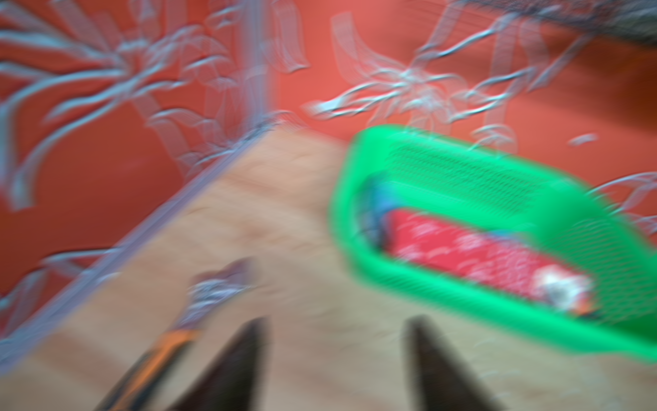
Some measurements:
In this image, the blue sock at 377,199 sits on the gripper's right.
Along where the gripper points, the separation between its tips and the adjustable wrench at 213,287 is 0.12 metres.
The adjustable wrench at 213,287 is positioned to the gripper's left.
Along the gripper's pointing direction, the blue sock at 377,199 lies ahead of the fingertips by 0.19 metres.
